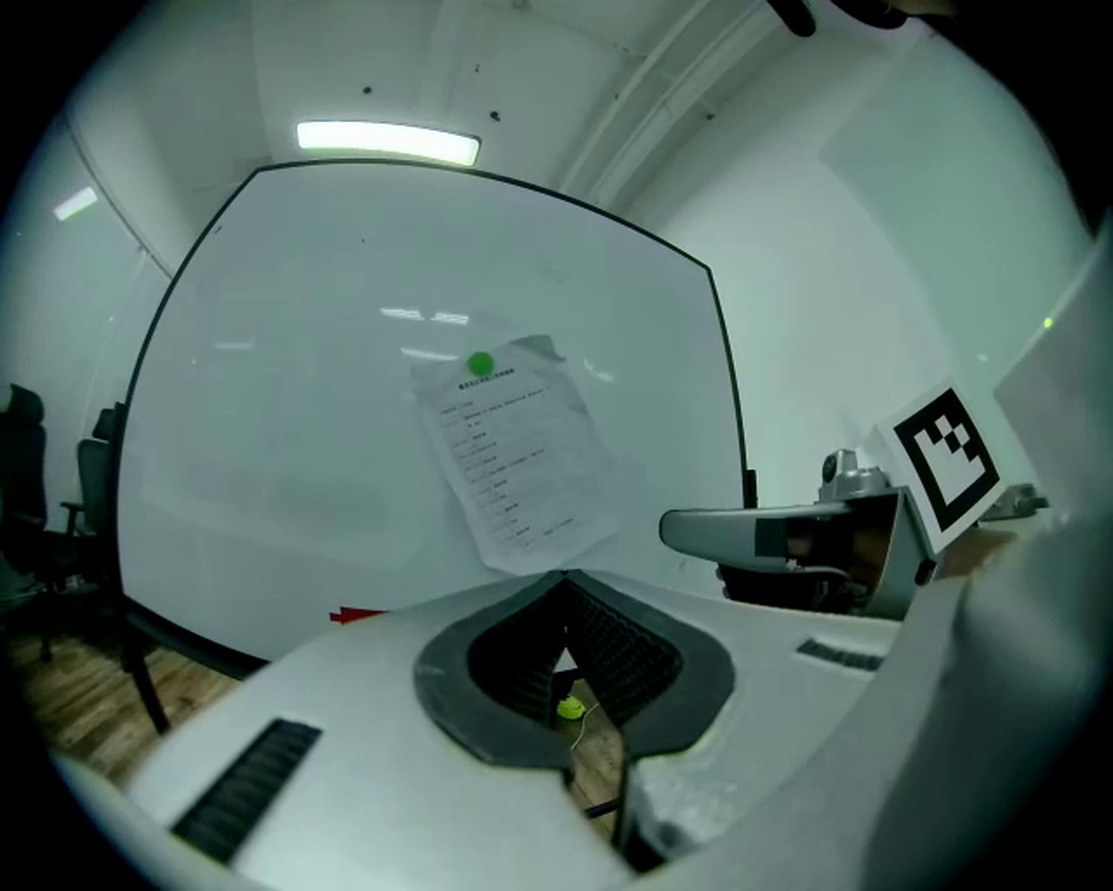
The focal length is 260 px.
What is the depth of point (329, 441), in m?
0.25
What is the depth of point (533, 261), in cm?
39.0
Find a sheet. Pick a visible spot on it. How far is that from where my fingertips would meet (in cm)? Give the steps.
Where the fingertips would meet: pixel (576, 565), depth ≈ 11.0 cm
Sheet: pixel (517, 455), depth ≈ 33.1 cm
Forward = object depth - fingertip depth = 33.1 - 11.0 = 22.1 cm
Right of the fingertips ≈ -6.0 cm
Down from the fingertips ≈ -4.0 cm
Distance = sqrt(forward^2 + right^2 + down^2) = sqrt(22.1^2 + (-6.0)^2 + (-4.0)^2) = 23.2 cm
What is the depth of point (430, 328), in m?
0.32
